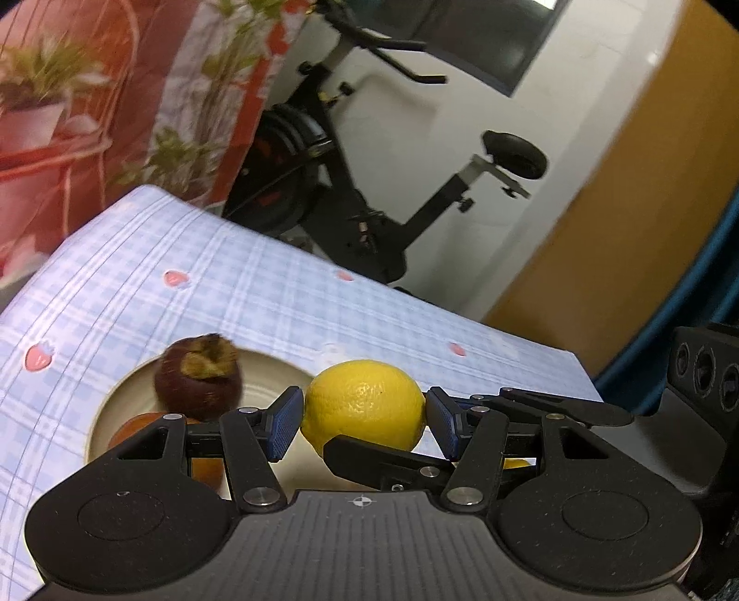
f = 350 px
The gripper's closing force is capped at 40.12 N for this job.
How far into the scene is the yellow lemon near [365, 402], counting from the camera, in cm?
About 13.4cm

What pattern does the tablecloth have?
Blue and white checks with strawberries

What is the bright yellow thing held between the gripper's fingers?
It is a lemon.

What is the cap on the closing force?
40.12 N

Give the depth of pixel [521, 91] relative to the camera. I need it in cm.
About 95.0cm

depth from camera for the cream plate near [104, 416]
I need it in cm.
About 14.8cm

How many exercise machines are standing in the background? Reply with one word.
One

